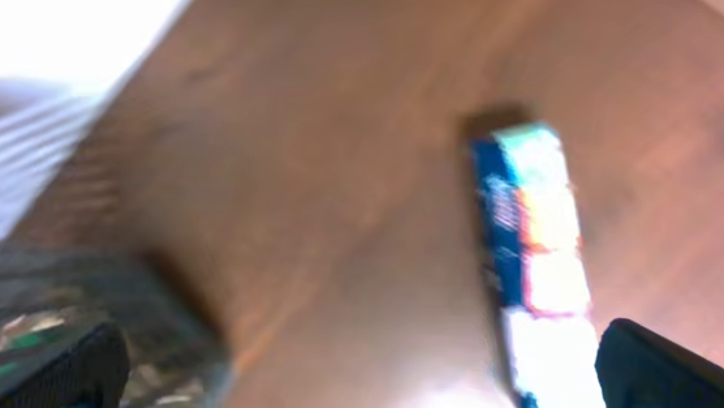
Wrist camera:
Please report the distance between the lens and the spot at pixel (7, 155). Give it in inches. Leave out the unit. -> 18.8
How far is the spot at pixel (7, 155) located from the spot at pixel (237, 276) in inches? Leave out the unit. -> 11.6
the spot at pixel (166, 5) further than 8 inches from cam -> Yes
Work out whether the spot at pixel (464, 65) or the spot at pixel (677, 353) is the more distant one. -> spot at pixel (464, 65)
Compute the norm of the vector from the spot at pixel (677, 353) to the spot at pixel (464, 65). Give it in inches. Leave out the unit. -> 16.0
